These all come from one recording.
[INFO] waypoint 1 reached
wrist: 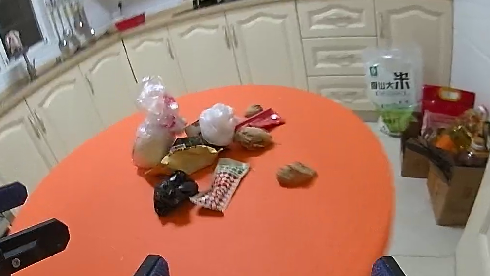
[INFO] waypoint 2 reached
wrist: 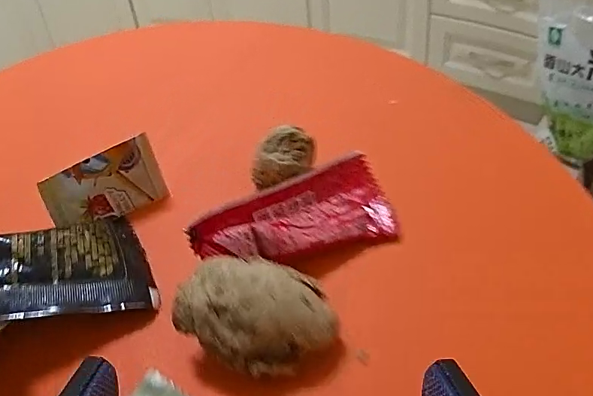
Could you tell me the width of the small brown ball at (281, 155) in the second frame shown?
About 26mm.
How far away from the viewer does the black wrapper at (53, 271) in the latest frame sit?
Estimated at 153mm.
